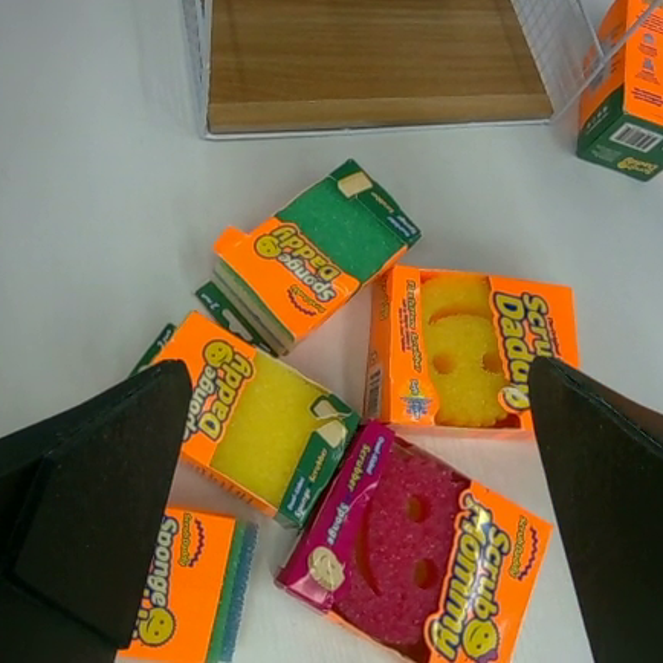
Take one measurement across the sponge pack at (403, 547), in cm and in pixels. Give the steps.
Physical size ≈ 13.1 cm
Endpoints: (323, 502), (522, 615)
Size in pixels = √((522 − 323)² + (615 − 502)²) = 229 px
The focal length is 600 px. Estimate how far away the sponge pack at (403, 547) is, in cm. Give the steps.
Distance from the camera = focal length × physical size ÷ size in pixels = 600 × 13.1 ÷ 229 = 34.3 cm
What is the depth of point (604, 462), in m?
0.104
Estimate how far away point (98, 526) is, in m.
0.101
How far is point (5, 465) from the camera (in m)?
0.083
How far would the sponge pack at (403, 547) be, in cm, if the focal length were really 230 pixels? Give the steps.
Distance from the camera = focal length × physical size ÷ size in pixels = 230 × 13.1 ÷ 229 = 13.2 cm
